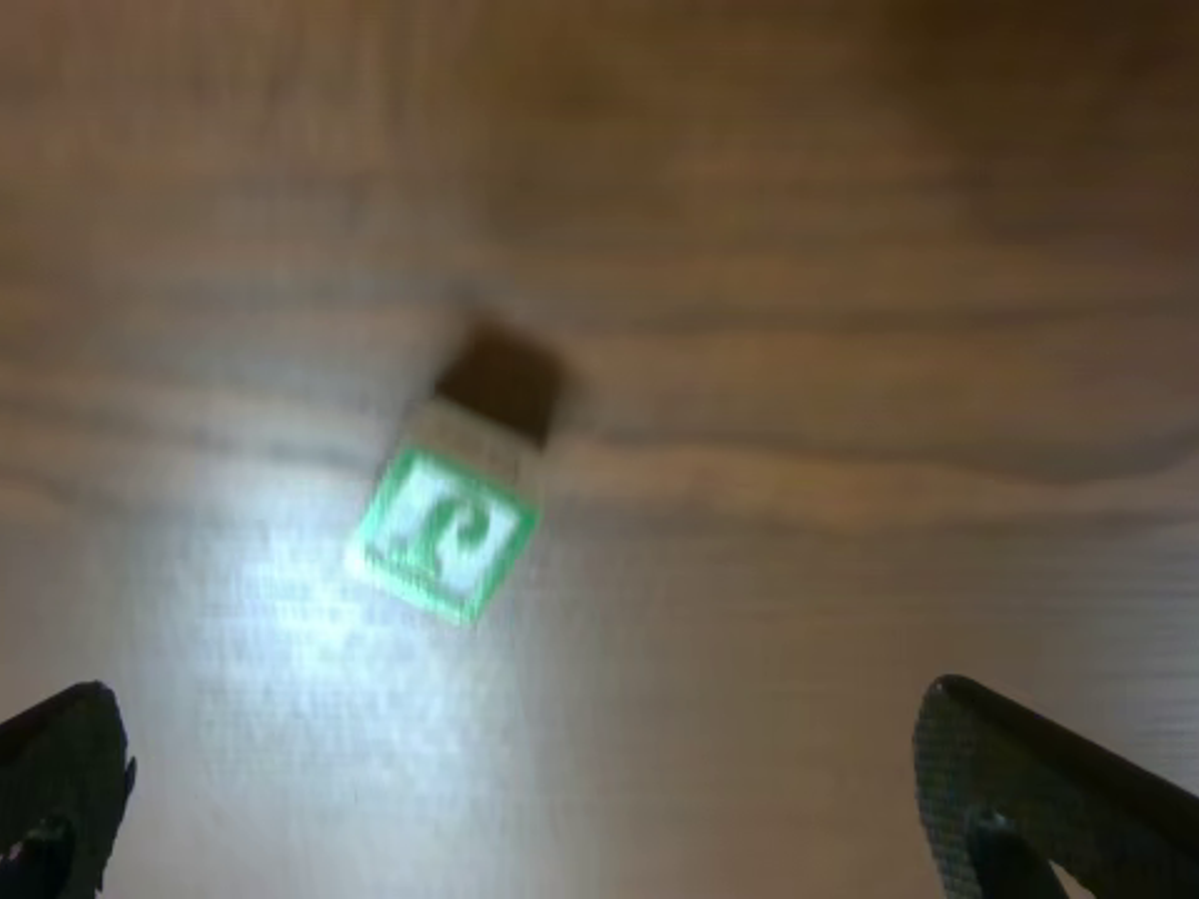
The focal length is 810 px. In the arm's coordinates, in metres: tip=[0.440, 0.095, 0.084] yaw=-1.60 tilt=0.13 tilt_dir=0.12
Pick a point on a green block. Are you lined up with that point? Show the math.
Green block: at (445, 528)
Spot straight below the gripper: (514, 532)
Gap right in the image ~ -0.013 m
Gap up in the image ~ 0.001 m
Image right, in the arm's axes = (cos(yaw), sin(yaw)) = (cos(-1.60), sin(-1.60)) = (-0.029, -1.000)
Image up, in the arm's axes = (-sin(yaw), cos(yaw)) = (1.000, -0.029)
Move = gap right * image right + gap up * image up = -0.013 * (-0.029, -1.000) + 0.001 * (1.000, -0.029) = (0.001, 0.013) m
Target = tip + move = (0.440, 0.095) + (0.001, 0.013) = (0.441, 0.108) m
Length of the move = sqrt(0.001**2 + 0.013**2) = 0.013 m
Lined up (within 0.02 m)? 0.013 < 0.02, so yes
